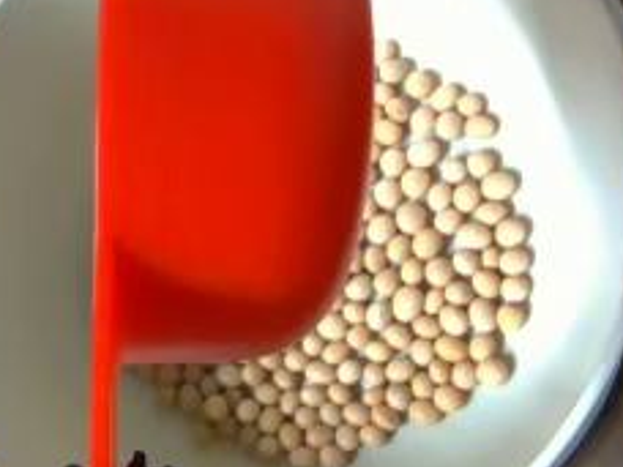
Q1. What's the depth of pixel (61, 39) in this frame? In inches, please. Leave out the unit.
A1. 9

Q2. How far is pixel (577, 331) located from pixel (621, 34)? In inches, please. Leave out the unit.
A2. 2

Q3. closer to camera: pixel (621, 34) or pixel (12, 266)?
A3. pixel (621, 34)

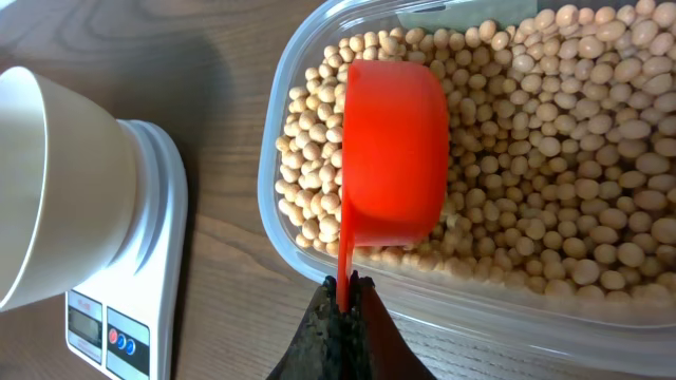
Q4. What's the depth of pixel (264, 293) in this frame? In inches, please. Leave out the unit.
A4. 9

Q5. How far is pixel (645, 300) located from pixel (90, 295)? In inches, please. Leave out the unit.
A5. 15

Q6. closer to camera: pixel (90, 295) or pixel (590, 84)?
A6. pixel (590, 84)

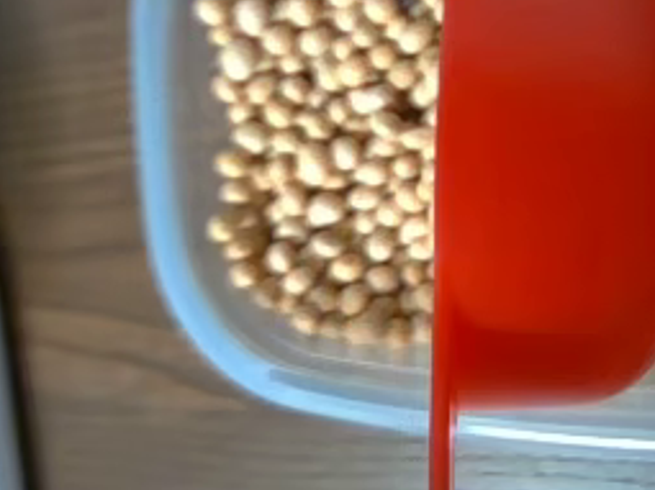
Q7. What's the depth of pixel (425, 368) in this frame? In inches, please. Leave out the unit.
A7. 6

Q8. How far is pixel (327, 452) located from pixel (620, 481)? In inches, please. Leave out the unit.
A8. 3

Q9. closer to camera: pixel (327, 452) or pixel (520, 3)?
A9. pixel (520, 3)

